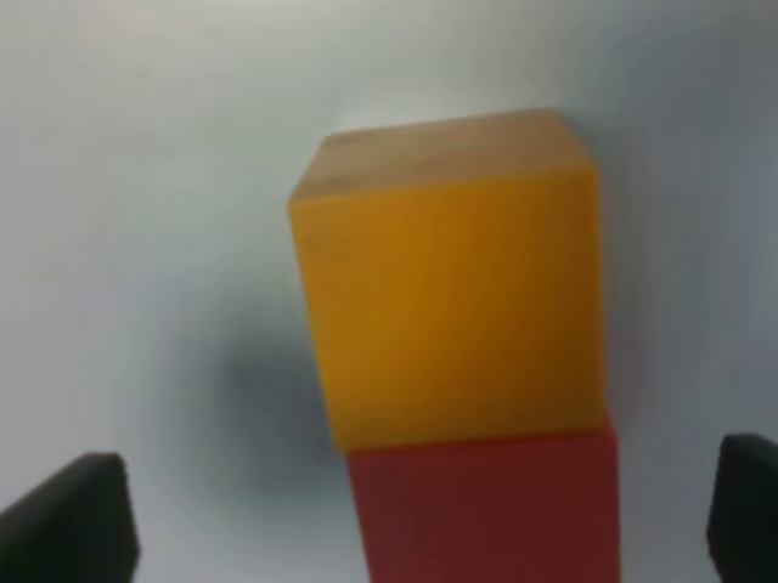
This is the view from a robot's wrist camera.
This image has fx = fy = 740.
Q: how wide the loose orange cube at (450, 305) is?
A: 0.041m
